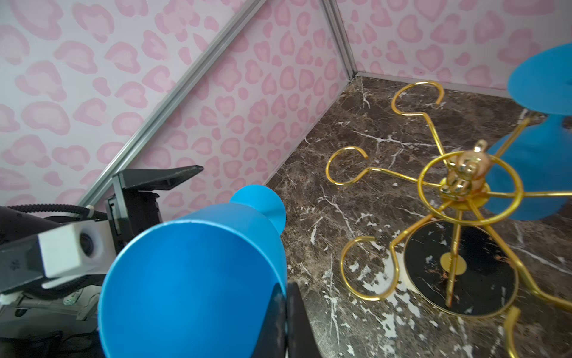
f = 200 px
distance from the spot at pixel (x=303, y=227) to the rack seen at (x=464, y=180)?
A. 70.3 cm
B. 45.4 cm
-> B. 45.4 cm
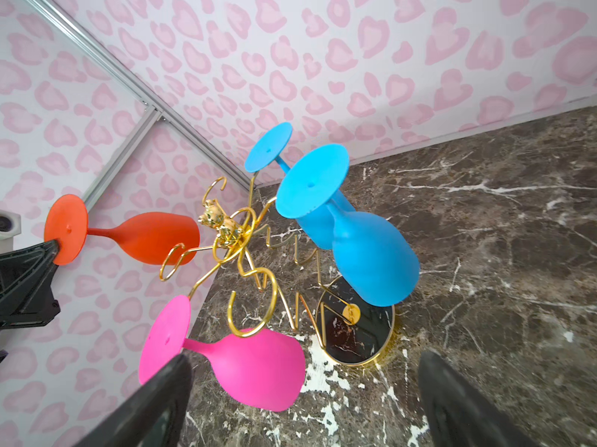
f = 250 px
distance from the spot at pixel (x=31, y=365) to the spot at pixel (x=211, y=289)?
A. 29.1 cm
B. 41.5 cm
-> B. 41.5 cm
